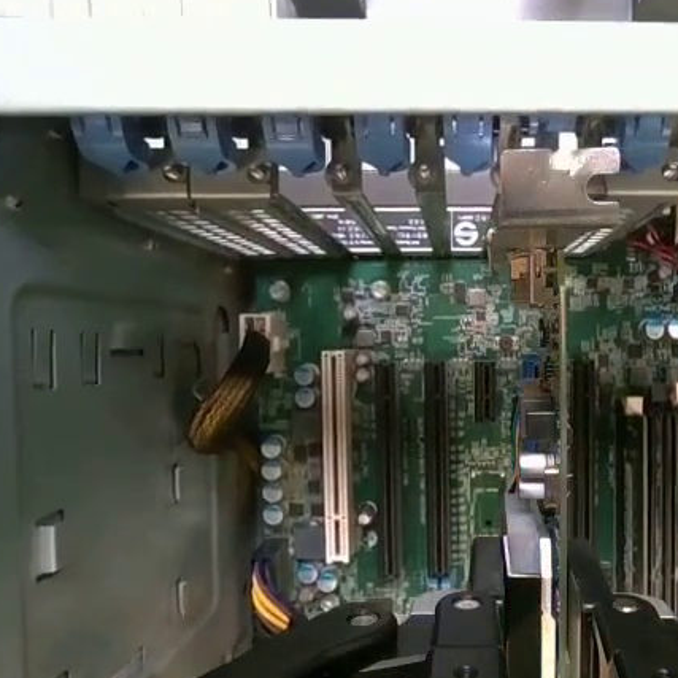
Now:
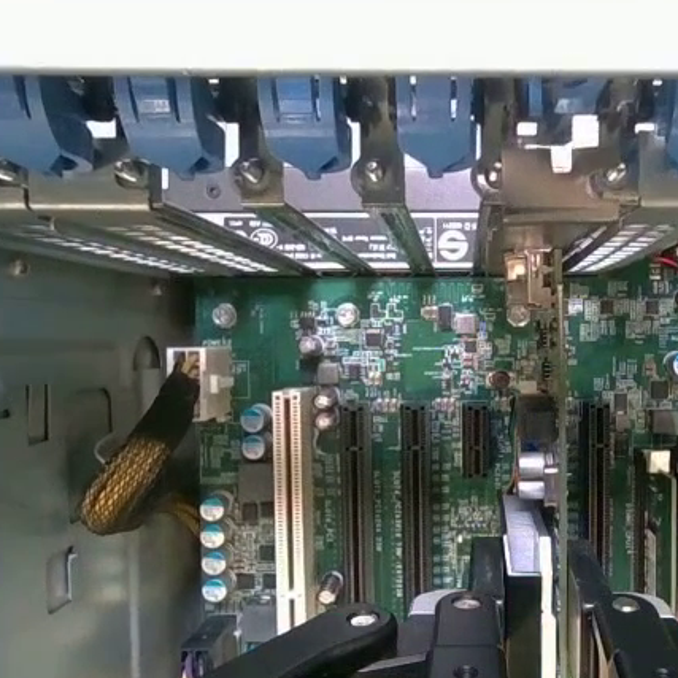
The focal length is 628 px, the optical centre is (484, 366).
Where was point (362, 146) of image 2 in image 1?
[416, 153]
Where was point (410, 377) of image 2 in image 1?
[431, 341]
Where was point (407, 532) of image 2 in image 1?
[429, 469]
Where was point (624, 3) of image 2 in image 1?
[586, 73]
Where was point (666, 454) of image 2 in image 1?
[639, 400]
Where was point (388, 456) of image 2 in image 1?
[413, 406]
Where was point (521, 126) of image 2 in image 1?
[524, 140]
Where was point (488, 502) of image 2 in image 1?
[495, 444]
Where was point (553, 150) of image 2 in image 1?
[545, 156]
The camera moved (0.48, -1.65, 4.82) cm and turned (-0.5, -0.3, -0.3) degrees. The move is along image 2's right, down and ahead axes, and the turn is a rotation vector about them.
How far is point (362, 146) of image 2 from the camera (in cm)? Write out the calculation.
In image 1: (416, 153)
Lens distortion: small
Corrected for the turn = (416, 153) rotated by (0.5, 0.3, 0.3) degrees = (420, 147)
Parallax in x = 420 - 362 = 58 px
Pixels from centre = 420 - 484 = -64 px
Depth = (focal length * move right - pixels from centre * move ahead) / parallax = (628 * 0.48 - (-64) * 4.82) / 58 = (301.44 - (-308.48)) / 58 = 609.92 / 58 = 10.5 cm
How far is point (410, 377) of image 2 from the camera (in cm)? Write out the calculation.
In image 1: (431, 341)
Lens distortion: small
Corrected for the turn = (431, 341) rotated by (0.5, 0.3, 0.3) degrees = (434, 335)
Parallax in y = 335 - 377 = -42 px
Pixels from centre = 335 - 366 = -31 px
Depth = (focal length * move down - pixels from centre * move ahead) / parallax = (628 * (-1.65) - (-31) * 4.82) / (-42) = (-1036.2 - (-149.42)) / (-42) = -886.78 / (-42) = 21.1 cm
